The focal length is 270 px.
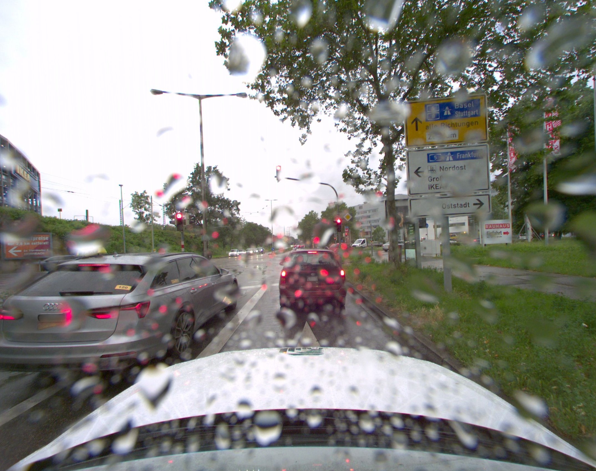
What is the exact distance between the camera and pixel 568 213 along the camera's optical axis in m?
35.1

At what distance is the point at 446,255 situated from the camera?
2017 centimetres

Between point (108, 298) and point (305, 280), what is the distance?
3.97 m

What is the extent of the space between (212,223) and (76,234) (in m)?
27.3

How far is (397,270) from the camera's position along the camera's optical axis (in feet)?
27.7

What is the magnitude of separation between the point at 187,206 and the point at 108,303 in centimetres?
6044

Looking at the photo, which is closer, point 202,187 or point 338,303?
point 338,303

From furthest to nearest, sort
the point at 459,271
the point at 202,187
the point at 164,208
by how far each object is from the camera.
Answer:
the point at 164,208 → the point at 202,187 → the point at 459,271

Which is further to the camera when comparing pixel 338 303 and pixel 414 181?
pixel 414 181

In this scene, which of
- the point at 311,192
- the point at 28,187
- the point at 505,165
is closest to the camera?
the point at 505,165

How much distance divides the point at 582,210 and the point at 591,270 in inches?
1396

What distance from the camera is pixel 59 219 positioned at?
34435mm

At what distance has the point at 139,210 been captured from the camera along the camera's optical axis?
154 ft

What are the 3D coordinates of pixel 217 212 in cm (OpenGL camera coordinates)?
(-1776, 488, -5977)

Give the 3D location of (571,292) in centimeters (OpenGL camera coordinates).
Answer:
(696, -144, -679)

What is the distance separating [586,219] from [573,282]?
36927 mm

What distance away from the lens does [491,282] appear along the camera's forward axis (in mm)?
7894

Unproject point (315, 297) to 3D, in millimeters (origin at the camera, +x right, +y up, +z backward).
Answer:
(392, -1415, -6115)

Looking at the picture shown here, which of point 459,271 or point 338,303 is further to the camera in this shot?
point 459,271

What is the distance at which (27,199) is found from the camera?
2937 inches

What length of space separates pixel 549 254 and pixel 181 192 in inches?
2455

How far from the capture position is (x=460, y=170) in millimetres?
6711

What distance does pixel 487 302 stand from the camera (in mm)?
5626
